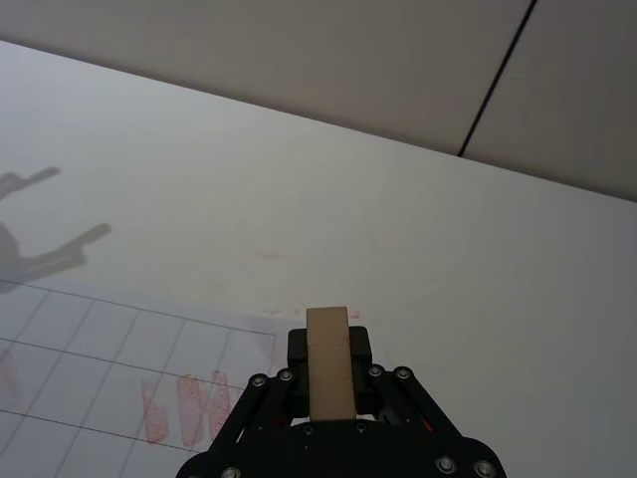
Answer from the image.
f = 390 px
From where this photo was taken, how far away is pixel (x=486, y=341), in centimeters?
Around 28.6cm.

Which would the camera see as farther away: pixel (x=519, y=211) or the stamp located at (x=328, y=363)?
The more distant is pixel (x=519, y=211).

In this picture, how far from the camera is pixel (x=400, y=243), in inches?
About 12.8in from the camera.

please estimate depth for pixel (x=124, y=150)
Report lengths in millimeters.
Its depth is about 352mm.

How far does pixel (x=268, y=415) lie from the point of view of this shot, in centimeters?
Roughly 12.5cm from the viewpoint.

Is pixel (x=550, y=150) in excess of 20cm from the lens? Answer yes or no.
Yes

